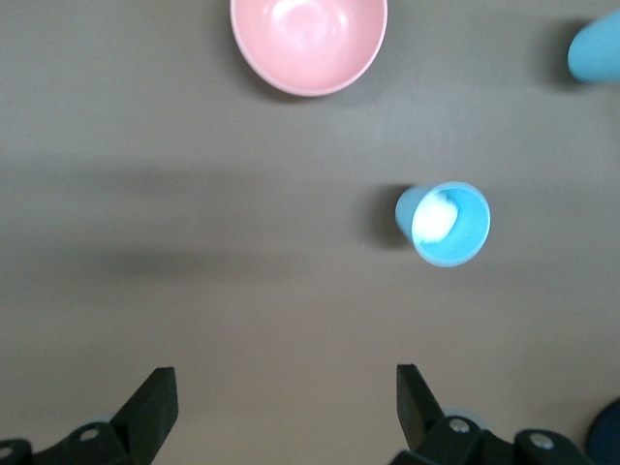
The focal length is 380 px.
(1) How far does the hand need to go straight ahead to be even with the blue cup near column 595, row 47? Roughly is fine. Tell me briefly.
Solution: Around 218 mm forward.
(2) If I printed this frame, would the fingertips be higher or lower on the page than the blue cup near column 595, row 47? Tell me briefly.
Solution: In the frame, the fingertips appear lower than the blue cup near column 595, row 47.
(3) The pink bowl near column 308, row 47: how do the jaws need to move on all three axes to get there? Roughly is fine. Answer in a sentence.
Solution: It's 9 mm right, 213 mm up and 215 mm forward.
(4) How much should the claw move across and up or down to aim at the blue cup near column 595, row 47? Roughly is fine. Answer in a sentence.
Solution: It needs 285 mm right and 215 mm up.
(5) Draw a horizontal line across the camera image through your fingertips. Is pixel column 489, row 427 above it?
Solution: No.
